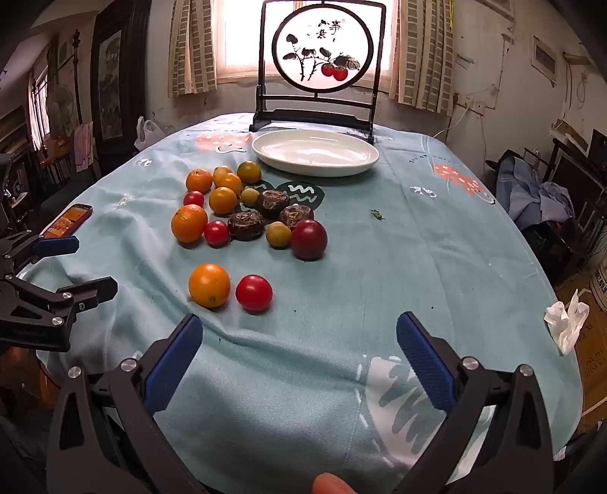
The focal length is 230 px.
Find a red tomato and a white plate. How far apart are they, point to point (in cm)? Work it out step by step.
Red tomato: at (253, 290), depth ≈ 18.4 cm
White plate: at (313, 153), depth ≈ 47.5 cm
Gap in the image plane ≈ 24.7 cm
Depth gap = 47.5 − 18.4 = 29.1 cm
Distance = √(gap in the image plane² + depth gap²) = √(24.7² + 29.1²) = 38.2 cm
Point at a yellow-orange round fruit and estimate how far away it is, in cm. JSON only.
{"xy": [209, 280], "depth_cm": 17.9}
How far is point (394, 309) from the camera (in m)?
0.195
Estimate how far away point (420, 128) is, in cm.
104.4
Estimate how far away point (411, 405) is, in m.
0.118
